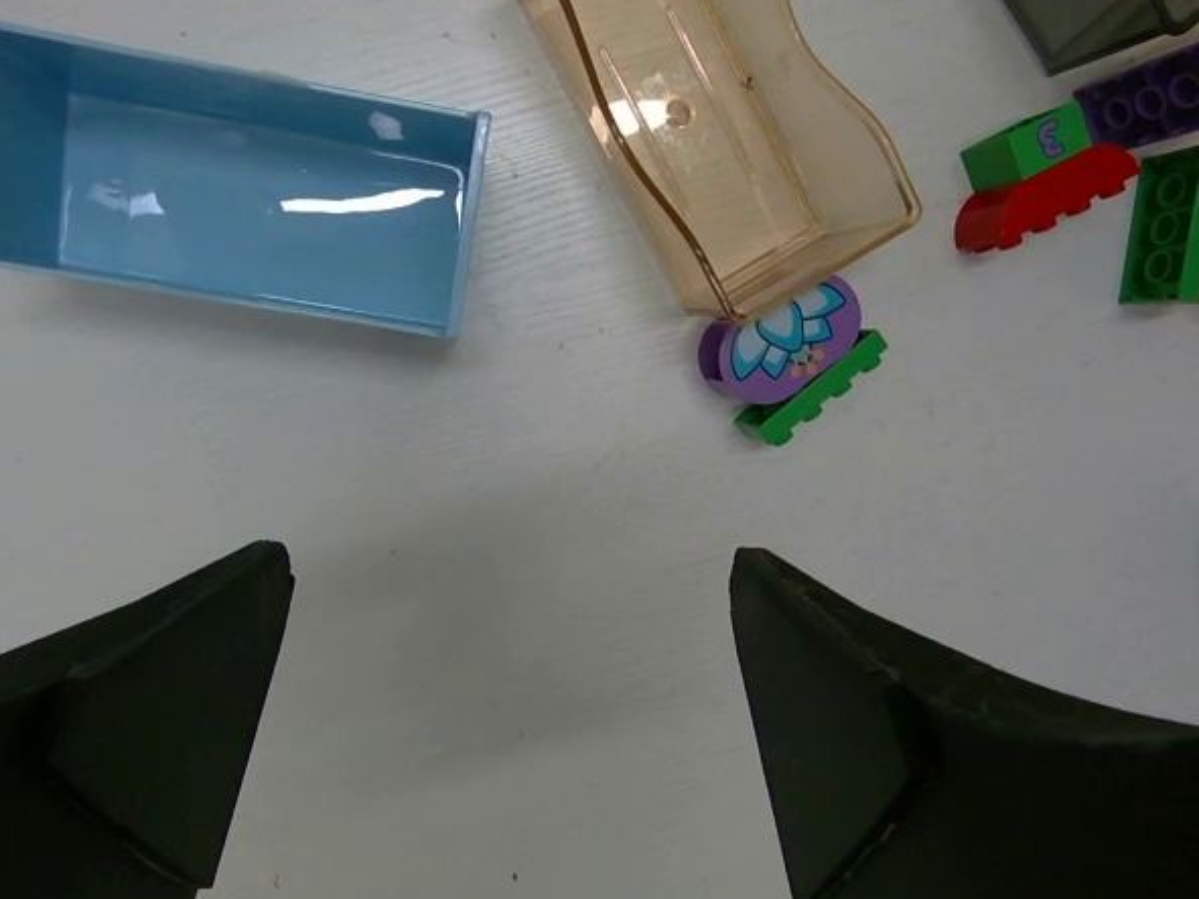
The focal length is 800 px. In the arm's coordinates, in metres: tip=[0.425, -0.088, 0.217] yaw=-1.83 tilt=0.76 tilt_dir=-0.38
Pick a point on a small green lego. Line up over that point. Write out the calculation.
Small green lego: pixel (1161, 272)
Going straight down, the gripper lands at: (475, 450)
Error right in the image ≈ 0.302 m
Error up in the image ≈ 0.078 m
Image right, in the arm's axes = (cos(yaw), sin(yaw)) = (cos(-1.83), sin(-1.83)) = (-0.256, -0.967)
Image up, in the arm's axes = (-sin(yaw), cos(yaw)) = (0.967, -0.256)
Move = error right · image right + error up · image up = 0.302 · (-0.256, -0.967) + 0.078 · (0.967, -0.256) = (-0.002, -0.312) m
Target = tip + move = (0.425, -0.088) + (-0.002, -0.312) = (0.423, -0.400) m
Distance to move = √((-0.002)² + (-0.312)²) = 0.312 m
Already lined up (within 0.02 m)? 0.312 ≥ 0.02, so no
